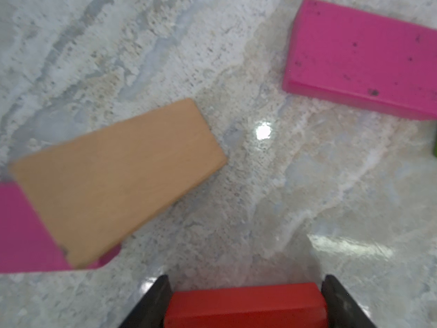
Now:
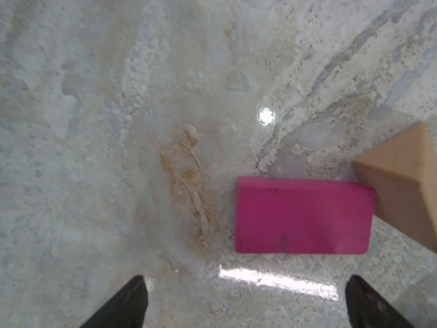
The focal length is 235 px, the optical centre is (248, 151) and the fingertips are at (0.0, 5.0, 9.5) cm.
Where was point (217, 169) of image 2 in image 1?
out of view
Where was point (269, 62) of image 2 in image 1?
out of view
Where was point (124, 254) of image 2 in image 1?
out of view
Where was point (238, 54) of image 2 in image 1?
out of view
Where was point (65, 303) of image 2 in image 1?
out of view
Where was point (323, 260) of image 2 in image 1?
[88, 279]
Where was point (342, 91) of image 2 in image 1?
[80, 70]
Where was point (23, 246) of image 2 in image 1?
out of view
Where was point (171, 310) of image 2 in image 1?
out of view
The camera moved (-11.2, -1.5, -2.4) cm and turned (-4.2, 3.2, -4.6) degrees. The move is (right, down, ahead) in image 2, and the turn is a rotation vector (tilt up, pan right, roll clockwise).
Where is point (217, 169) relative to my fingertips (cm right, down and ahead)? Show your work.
Same point in image 1: out of view, so can't triangulate
Depth ≈ 10.9 cm
Right of the camera = (x - centre x) · depth / focal length = (217 - 248) · 10.9 / 235 = -1.4 cm
Down from the camera = (y - centre y) · depth / focal length = (169 - 151) · 10.9 / 235 = 0.8 cm
From the fingertips = (right, down, depth) - fingertips = (-1.4, 0.8, 10.9) - (0.0, 5.0, 9.5) = (-1.4, -4.2, 1.4) cm
Between the fingers? no
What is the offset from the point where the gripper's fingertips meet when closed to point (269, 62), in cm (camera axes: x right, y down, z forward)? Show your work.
Same point in image 1: out of view, so can't triangulate
Depth ≈ 10.5 cm
Right of the camera ≈ 1.0 cm
Down from the camera ≈ -3.7 cm
From the fingertips = (right, down, depth) - fingertips = (1.0, -3.7, 10.5) - (0.0, 5.0, 9.5) = (1.0, -8.7, 1.0) cm
Between the fingers? no
